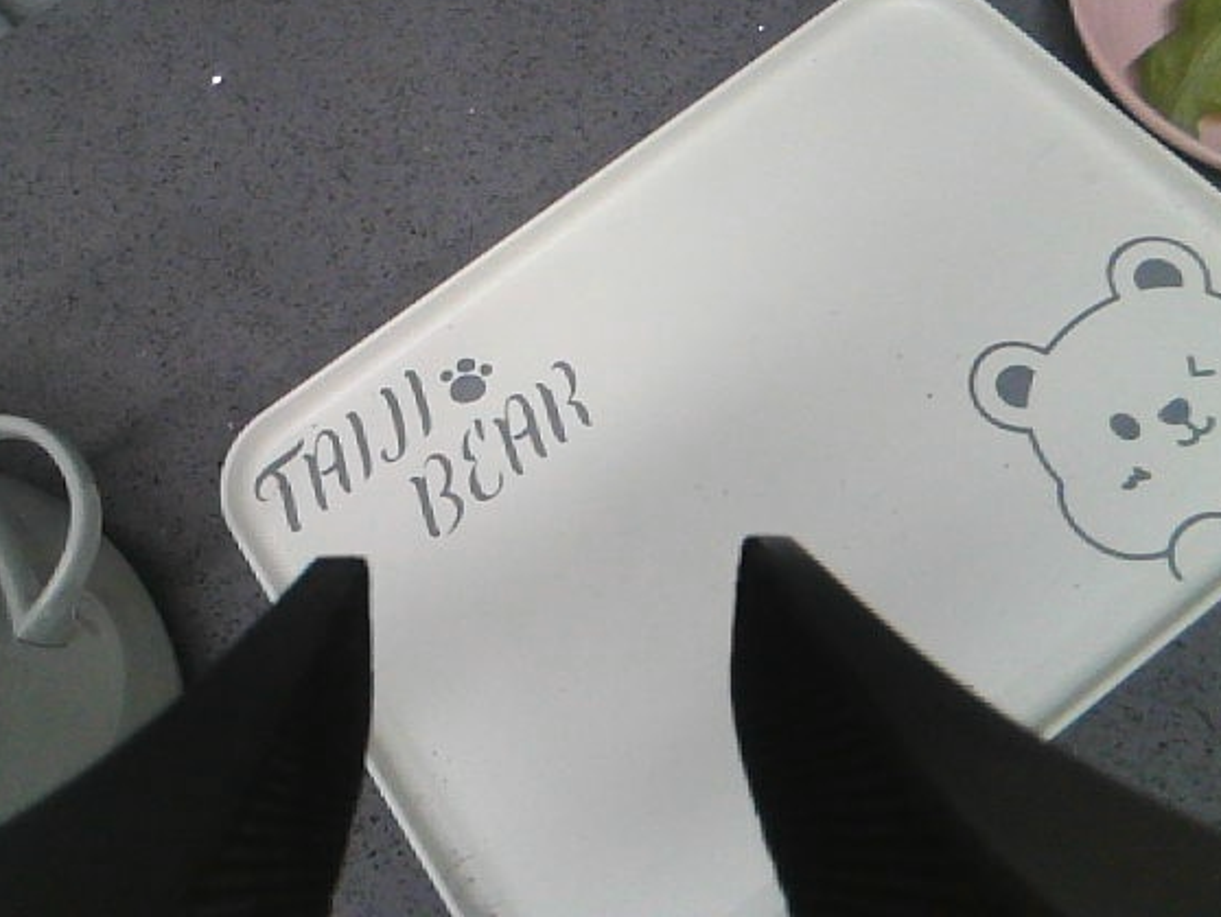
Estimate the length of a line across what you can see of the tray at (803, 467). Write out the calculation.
Physical size: about 37.7 cm
Edge pixels: (374, 774), (1204, 182)
Apparent size = sqrt((1204 - 374)^2 + (774 - 182)^2) = 1019 px
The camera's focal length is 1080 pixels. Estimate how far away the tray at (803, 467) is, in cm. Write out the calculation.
Distance from the camera = focal length * physical size / apparent size = 1080 * 37.7 / 1019 = 40.0 cm
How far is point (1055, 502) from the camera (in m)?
0.387
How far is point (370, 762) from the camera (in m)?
0.385
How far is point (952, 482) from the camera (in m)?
0.396
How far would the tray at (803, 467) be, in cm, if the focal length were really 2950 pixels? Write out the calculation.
Distance from the camera = focal length * physical size / apparent size = 2950 * 37.7 / 1019 = 109.1 cm
